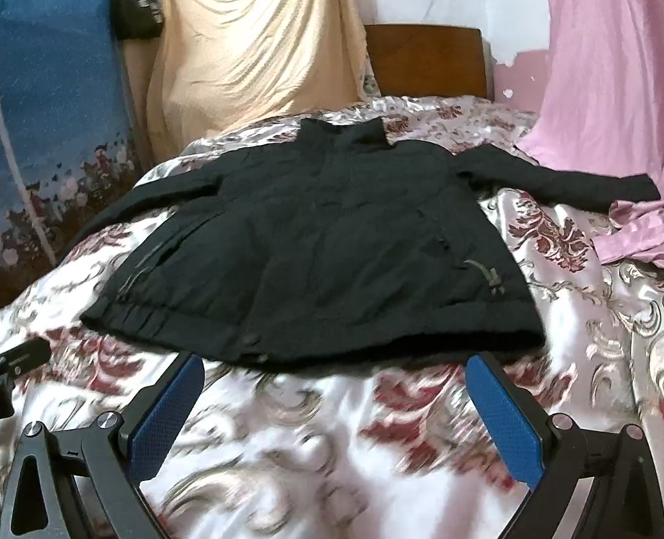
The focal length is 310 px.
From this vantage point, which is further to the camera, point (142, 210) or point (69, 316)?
point (142, 210)

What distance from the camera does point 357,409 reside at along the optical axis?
0.613 feet

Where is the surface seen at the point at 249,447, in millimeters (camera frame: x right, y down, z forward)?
(-44, 95, 142)

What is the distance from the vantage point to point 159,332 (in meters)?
0.249

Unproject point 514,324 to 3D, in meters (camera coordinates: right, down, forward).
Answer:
(0.130, 0.039, 0.193)

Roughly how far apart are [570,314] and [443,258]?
128mm

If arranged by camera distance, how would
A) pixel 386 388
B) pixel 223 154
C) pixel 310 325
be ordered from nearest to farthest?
pixel 386 388 → pixel 310 325 → pixel 223 154

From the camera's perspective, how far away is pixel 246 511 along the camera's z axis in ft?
0.320

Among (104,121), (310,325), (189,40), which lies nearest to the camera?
(310,325)

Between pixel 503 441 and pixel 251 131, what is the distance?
1044 mm

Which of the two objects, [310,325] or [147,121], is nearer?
[310,325]

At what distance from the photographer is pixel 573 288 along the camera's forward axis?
218mm

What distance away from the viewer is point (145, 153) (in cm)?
130.8

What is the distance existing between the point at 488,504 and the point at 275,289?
235mm

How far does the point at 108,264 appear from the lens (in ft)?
1.100

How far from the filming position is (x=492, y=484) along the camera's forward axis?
0.389 feet

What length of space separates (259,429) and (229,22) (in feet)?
6.252

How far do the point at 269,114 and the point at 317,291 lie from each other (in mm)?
1271

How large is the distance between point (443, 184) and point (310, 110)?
3.681 feet

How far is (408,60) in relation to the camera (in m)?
1.510

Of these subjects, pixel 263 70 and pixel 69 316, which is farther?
pixel 263 70

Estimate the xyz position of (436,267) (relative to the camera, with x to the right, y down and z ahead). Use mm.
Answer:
(93, -1, 266)

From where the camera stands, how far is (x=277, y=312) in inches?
9.98
